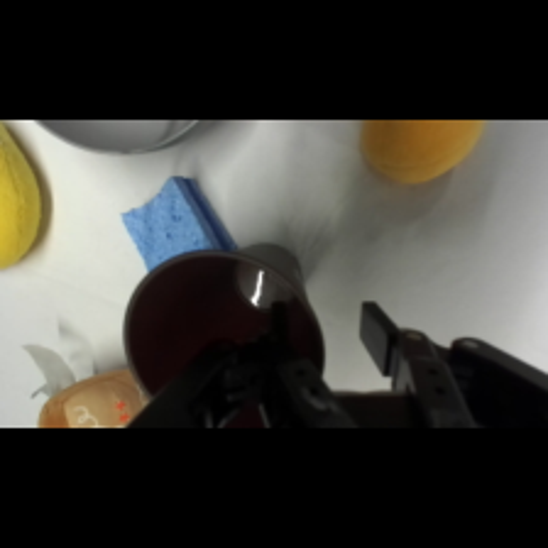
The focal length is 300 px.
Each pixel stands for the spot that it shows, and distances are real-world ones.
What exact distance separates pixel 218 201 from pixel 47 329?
0.232 metres

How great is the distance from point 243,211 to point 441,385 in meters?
0.197

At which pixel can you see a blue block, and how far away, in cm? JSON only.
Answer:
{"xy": [182, 226], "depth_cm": 20.9}

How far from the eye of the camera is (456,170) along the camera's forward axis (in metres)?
0.212

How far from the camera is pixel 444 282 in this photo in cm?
23.2

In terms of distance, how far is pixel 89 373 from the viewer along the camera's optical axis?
31.4 centimetres

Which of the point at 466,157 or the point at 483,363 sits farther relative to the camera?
the point at 466,157

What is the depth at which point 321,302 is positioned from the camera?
9.94 inches

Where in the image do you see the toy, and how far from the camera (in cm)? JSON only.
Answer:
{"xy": [84, 399], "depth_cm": 23.7}

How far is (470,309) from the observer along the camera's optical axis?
23.4cm

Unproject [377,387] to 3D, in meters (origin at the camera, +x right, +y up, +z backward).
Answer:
(0.091, -0.098, -0.263)

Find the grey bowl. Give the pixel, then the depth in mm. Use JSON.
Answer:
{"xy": [116, 133], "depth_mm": 220}

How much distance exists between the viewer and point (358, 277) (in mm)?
242

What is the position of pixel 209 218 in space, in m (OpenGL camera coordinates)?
(-0.051, 0.045, -0.228)

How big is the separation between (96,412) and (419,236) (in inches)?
11.38

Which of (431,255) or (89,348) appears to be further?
(89,348)

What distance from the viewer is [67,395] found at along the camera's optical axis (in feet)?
0.785

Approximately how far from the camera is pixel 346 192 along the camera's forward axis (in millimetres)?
228

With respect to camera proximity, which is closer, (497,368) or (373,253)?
(497,368)

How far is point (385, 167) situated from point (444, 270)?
0.098 metres

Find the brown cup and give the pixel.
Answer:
(201,324)
